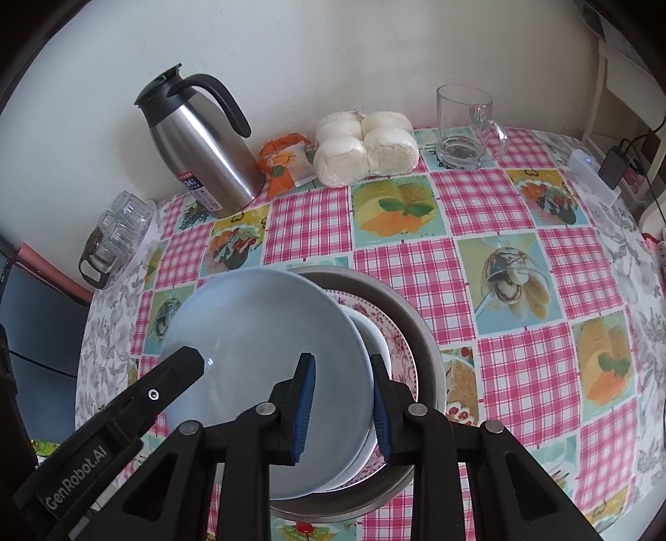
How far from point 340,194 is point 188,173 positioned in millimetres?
238

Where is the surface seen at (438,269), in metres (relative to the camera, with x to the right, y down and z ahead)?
(0.113, -0.027, 0.271)

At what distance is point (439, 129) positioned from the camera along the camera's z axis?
11.75 inches

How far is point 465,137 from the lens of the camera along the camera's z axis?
0.269 m

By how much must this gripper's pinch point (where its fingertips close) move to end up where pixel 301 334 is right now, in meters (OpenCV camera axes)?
(-0.020, -0.015, 0.004)

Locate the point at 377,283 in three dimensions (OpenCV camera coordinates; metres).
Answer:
(0.036, -0.009, 0.227)

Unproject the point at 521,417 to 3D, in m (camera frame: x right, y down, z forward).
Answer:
(0.183, 0.123, 0.183)

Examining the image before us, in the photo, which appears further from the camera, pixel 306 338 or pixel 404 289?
pixel 404 289

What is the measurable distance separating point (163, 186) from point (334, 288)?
587mm

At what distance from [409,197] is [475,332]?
19.4 centimetres

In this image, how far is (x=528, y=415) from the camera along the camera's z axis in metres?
0.181

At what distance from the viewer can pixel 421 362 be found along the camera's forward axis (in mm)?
188

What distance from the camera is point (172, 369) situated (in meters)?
0.104

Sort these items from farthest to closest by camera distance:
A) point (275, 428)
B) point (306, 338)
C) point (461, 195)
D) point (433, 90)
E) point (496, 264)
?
1. point (433, 90)
2. point (461, 195)
3. point (496, 264)
4. point (306, 338)
5. point (275, 428)

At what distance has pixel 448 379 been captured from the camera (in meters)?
0.223

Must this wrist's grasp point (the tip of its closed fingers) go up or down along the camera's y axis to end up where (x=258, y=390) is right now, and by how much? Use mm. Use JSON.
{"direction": "down", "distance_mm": 19}

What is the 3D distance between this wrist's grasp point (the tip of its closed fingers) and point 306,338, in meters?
0.022

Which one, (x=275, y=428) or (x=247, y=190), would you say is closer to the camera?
(x=275, y=428)

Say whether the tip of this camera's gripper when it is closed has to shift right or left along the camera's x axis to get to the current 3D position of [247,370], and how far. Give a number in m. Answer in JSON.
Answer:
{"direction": "left", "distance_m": 0.053}

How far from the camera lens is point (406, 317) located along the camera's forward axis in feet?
0.678

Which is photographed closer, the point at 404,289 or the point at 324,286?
the point at 324,286

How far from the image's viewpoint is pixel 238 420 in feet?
0.233

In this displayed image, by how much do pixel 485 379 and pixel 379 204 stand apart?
24.9 centimetres

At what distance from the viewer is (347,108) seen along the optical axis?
39.2cm

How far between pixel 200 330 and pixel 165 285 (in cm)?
34.0

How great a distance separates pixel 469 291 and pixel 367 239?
13.7 centimetres

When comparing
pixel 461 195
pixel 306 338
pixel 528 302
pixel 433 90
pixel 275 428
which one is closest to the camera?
pixel 275 428
